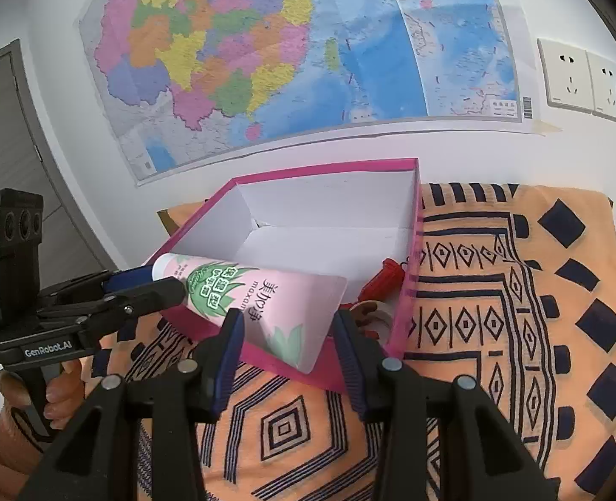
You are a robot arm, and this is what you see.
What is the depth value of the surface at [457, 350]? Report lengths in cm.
20.1cm.
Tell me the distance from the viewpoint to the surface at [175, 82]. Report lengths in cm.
38.0cm.
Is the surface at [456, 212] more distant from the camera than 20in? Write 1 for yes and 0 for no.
0
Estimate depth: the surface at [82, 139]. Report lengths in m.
0.662m.
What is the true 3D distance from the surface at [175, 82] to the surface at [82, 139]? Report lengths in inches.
27.0in.
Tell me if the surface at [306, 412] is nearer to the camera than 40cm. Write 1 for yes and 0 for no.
1
